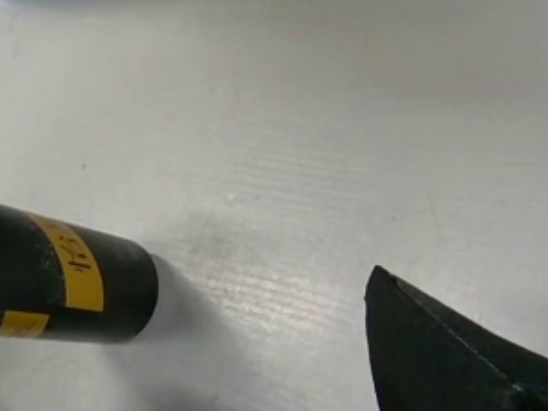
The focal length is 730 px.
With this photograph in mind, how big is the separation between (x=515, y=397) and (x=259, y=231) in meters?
0.28

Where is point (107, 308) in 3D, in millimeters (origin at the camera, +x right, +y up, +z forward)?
(-78, -48, 334)

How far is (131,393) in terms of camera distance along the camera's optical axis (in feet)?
1.20

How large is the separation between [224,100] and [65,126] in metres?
0.12

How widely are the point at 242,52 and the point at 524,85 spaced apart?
15.4cm

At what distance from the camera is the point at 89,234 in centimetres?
33.7

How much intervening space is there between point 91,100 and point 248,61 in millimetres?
111

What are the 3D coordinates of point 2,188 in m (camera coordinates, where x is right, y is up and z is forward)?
(-0.179, 0.011, 0.459)

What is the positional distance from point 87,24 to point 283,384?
283 millimetres

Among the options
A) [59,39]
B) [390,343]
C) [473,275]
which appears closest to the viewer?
[390,343]

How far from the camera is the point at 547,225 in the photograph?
1.029 feet

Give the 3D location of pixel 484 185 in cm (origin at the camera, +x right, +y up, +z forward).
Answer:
(9.1, 0.9, 33.1)

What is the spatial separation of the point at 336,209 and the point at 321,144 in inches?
1.45

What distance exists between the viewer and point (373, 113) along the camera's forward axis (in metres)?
0.37

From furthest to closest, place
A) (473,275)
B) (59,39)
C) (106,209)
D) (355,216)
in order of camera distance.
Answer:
(59,39), (106,209), (355,216), (473,275)

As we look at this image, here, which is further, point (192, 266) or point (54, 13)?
point (54, 13)

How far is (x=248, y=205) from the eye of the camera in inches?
14.82

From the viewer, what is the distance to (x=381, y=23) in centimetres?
38.3

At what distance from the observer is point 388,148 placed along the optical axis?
35.6 centimetres

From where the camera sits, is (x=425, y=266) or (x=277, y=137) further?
(x=277, y=137)

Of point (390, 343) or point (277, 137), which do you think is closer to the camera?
point (390, 343)

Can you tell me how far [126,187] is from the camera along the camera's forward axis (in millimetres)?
415

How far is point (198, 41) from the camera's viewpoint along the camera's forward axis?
432mm
